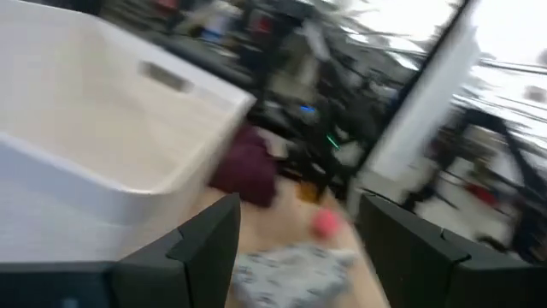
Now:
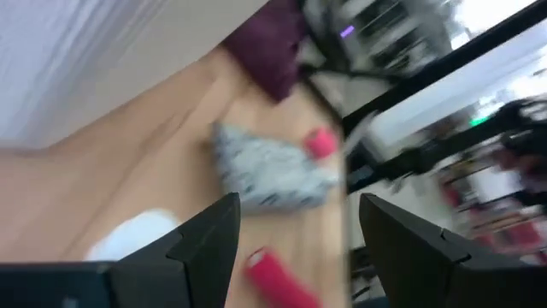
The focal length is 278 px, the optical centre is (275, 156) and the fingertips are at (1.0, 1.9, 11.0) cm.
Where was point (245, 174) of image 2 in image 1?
[264, 295]
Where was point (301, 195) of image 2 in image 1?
[326, 287]
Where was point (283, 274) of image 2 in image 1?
out of view
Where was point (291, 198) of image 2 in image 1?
[318, 295]
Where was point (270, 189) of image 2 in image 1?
[293, 298]
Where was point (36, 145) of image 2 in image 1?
out of view
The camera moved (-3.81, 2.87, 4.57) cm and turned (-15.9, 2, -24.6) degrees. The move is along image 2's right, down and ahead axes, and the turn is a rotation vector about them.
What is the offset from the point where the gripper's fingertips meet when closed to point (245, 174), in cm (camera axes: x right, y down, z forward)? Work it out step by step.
In image 1: (264, 295)
Lens distortion: small
Without the rotation = (264, 295) rotated by (15.9, -2, 24.6) degrees = (219, 194)
Parallax in x = 219 - 245 = -26 px
Pixels from centre = 219 - 275 = -56 px
Depth = (focal length × move right - pixels from centre × move ahead) / parallax = (278 × (-3.81) - (-56) × 4.57) / (-26) = (-1059.18 - (-255.92)) / (-26) = -803.26 / (-26) = 30.9 cm
Right of the camera = (x - centre x) × depth / focal length = (245 - 275) × 30.9 / 278 = -3.3 cm
Down from the camera = (y - centre y) × depth / focal length = (174 - 156) × 30.9 / 278 = 2.0 cm
From the fingertips = (right, down, depth) - fingertips = (-3.3, 2.0, 30.9) - (1.0, 1.9, 11.0) = (-4.3, 0.1, 19.9) cm
Would the fingertips close on that exact spot? no
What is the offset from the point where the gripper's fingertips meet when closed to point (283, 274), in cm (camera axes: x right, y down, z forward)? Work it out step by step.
In image 1: out of view, so can't triangulate
Depth by eye ≈ 29.9 cm
Right of the camera = (x - centre x) × depth / focal length = (283 - 275) × 29.9 / 278 = 0.9 cm
Down from the camera = (y - centre y) × depth / focal length = (274 - 156) × 29.9 / 278 = 12.7 cm
From the fingertips = (right, down, depth) - fingertips = (0.9, 12.7, 29.9) - (1.0, 1.9, 11.0) = (-0.1, 10.8, 18.9) cm
Would the fingertips close on that exact spot? no
